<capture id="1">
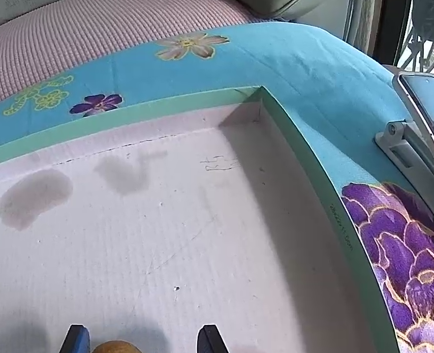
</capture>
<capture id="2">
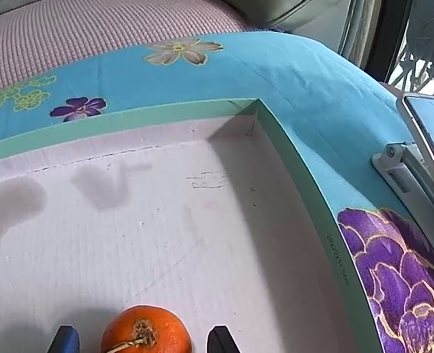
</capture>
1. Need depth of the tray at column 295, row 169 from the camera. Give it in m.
0.173
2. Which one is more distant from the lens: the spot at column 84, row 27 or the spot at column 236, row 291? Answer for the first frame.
spot at column 84, row 27
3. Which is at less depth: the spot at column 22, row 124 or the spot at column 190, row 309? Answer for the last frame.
spot at column 190, row 309
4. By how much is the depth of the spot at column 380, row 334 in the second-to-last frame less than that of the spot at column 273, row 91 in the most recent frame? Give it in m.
0.151
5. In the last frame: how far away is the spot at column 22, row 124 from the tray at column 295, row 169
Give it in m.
0.214
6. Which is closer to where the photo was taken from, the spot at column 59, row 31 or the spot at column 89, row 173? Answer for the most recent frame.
spot at column 89, row 173
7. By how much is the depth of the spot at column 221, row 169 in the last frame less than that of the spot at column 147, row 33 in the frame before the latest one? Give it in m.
0.189
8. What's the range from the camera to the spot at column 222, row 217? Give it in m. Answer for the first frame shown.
0.177
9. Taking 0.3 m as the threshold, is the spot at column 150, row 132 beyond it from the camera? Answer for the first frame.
nope
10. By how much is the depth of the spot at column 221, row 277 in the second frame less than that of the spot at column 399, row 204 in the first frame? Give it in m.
0.036
